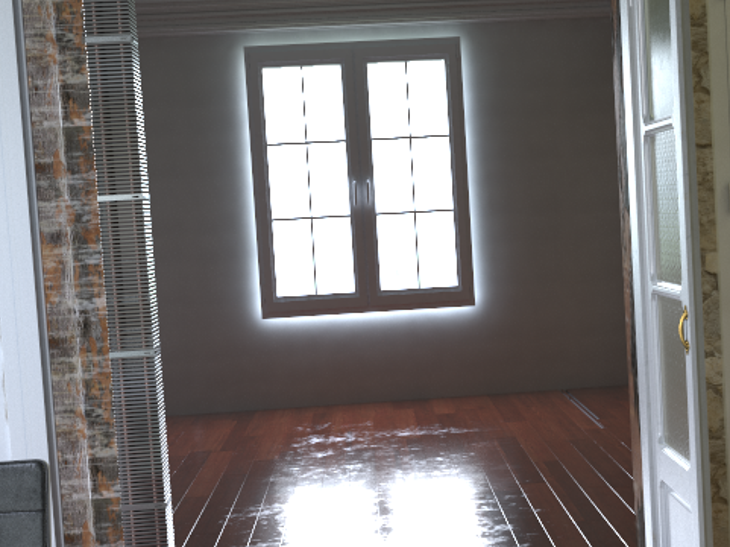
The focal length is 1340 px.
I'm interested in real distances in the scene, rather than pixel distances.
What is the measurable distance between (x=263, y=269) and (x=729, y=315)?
641 cm

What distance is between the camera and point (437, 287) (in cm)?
998

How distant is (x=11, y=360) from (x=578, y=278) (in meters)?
7.04

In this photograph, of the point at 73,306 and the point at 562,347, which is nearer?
the point at 73,306

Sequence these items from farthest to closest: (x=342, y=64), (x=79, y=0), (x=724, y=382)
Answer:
(x=342, y=64), (x=724, y=382), (x=79, y=0)

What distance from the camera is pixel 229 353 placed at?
10.1 m

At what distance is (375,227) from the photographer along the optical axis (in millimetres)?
9955

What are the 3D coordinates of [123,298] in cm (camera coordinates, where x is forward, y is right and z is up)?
(348, -61, -6)

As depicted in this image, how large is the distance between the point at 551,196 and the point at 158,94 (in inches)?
118

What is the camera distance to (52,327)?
352cm

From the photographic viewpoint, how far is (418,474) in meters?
7.20

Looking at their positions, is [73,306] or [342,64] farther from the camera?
[342,64]

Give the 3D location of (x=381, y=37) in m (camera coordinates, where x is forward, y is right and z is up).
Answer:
(10.01, 0.13, 1.75)

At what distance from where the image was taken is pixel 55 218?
11.5ft

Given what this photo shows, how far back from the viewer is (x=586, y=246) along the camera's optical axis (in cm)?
1008

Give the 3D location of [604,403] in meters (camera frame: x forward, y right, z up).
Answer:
(9.27, 1.67, -0.91)

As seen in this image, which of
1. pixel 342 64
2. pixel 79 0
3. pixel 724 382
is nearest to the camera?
pixel 79 0

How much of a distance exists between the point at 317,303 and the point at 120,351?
6494mm

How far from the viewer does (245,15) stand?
992 cm

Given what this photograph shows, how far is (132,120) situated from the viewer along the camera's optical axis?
350 centimetres

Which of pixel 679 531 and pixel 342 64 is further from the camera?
pixel 342 64

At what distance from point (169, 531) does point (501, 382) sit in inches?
266

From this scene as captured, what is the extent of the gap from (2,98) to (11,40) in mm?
146
